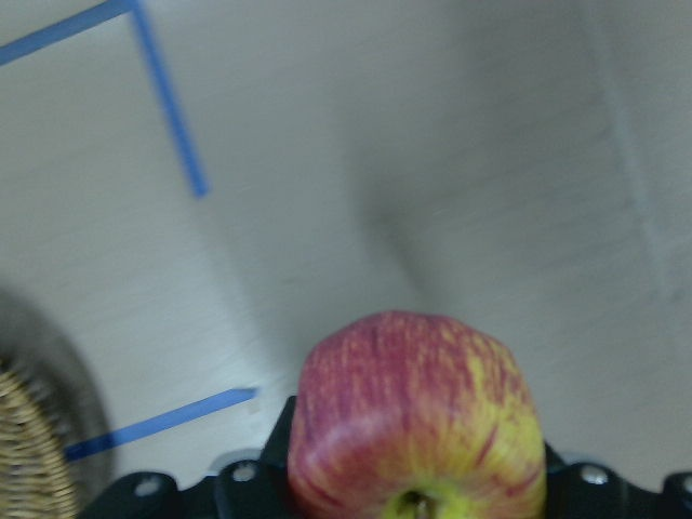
- What's the distance from my viewpoint to the surface at (x=676, y=340)? Roughly is fine. Tell me briefly.
- Around 30 cm.
- camera distance: the surface at (x=537, y=493) less than the surface at (x=34, y=37)?
- yes
- Which is nearer to the camera, would you say: the surface at (x=501, y=247) or the surface at (x=385, y=343)? Answer in a sentence.
- It looks like the surface at (x=385, y=343) is nearer.
- Could you estimate how far the surface at (x=464, y=335) is from the camera? Roughly is fine. Tell me briefly.
- Close to 12 cm.
- camera to the surface at (x=526, y=439) distance pls
Roughly is fine. Tell me briefly.
- Somewhere near 11 cm.
- Between the surface at (x=676, y=340) and the surface at (x=501, y=247), how far is it? Roughly is fine. Tell me briefly.
- Looks like 12 cm.
